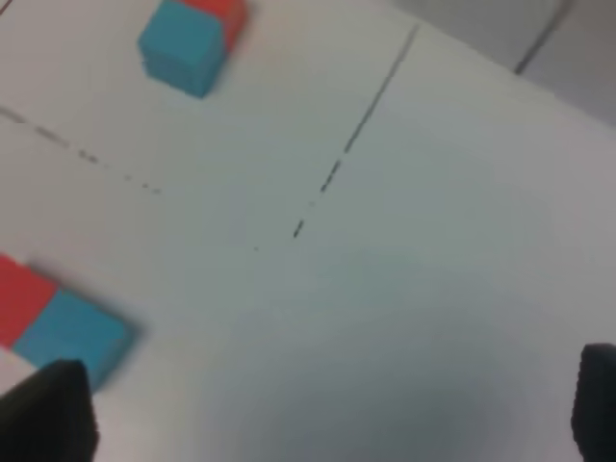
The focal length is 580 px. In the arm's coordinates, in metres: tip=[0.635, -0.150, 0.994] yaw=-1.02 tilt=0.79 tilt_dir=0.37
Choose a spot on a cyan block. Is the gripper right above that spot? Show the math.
Cyan block: at (72, 333)
Going straight down, the gripper lands at: (226, 436)
Gap right in the picture ≈ -0.085 m
Gap up in the picture ≈ 0.050 m
Picture right, in the arm's axes = (cos(yaw), sin(yaw)) = (cos(-1.02), sin(-1.02)) = (0.523, -0.852)
Picture up, in the arm's axes = (-sin(yaw), cos(yaw)) = (0.852, 0.523)
Move = gap right · picture right + gap up · picture up = -0.085 · (0.523, -0.852) + 0.050 · (0.852, 0.523) = (-0.002, 0.099) m
Target = tip + move = (0.635, -0.150) + (-0.002, 0.099) = (0.633, -0.051) m
Distance to move = √((-0.002)² + 0.099²) = 0.099 m
Lined up (within 0.02 m)? 0.099 ≥ 0.02, so no
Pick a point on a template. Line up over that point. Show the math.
Template: at (182, 44)
Going straight down, the gripper lands at: (226, 436)
Gap right in the picture ≈ -0.042 m
Gap up in the picture ≈ 0.236 m
Picture right, in the arm's axes = (cos(yaw), sin(yaw)) = (cos(-1.02), sin(-1.02)) = (0.523, -0.852)
Picture up, in the arm's axes = (-sin(yaw), cos(yaw)) = (0.852, 0.523)
Move = gap right · picture right + gap up · picture up = -0.042 · (0.523, -0.852) + 0.236 · (0.852, 0.523) = (0.179, 0.159) m
Target = tip + move = (0.635, -0.150) + (0.179, 0.159) = (0.814, 0.009) m
Distance to move = √(0.179² + 0.159²) = 0.239 m
Lined up to begin with (within 0.02 m)? 0.239 ≥ 0.02, so no
